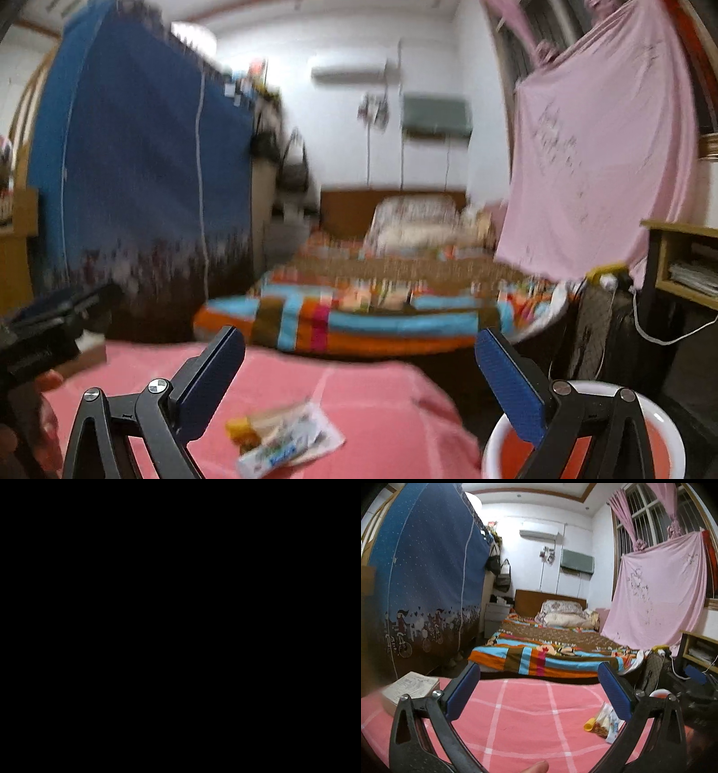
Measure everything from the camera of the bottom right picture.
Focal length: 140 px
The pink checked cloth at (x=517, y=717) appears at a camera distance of 7.6 inches.
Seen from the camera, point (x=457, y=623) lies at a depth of 42.7 inches.
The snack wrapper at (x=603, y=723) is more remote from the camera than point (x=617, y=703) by 3.8 inches.
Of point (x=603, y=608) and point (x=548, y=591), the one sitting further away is point (x=548, y=591).
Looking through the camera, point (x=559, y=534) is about 96.5 inches away.
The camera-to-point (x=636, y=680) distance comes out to 28.3 inches.
